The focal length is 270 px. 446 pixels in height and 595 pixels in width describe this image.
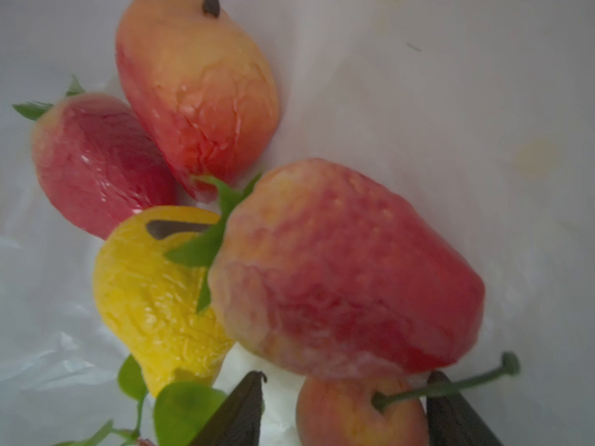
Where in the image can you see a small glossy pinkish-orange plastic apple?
(360,423)

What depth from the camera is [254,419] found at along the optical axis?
0.082 m

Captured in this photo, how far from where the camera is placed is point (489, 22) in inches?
3.08

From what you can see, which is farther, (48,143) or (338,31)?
(48,143)

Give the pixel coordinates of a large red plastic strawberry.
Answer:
(342, 269)

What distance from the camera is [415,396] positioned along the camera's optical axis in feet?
0.227

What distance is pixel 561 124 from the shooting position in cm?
7.0

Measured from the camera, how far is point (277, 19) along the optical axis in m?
0.117

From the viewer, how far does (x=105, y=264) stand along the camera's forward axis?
9.0cm

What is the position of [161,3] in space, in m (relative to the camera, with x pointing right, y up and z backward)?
(-0.042, 0.065, -0.092)

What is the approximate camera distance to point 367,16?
9.8cm

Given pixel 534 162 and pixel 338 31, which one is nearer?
pixel 534 162

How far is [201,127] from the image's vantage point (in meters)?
0.095

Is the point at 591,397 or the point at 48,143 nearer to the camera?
the point at 591,397

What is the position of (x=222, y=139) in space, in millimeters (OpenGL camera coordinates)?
(-26, 28, -100)

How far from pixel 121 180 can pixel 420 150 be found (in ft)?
0.388

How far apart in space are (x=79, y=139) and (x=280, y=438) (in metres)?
0.149

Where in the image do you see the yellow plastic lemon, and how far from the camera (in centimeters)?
(159,294), 8.6 centimeters

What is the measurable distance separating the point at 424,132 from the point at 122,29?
10.4cm

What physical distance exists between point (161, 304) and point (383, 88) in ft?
0.330
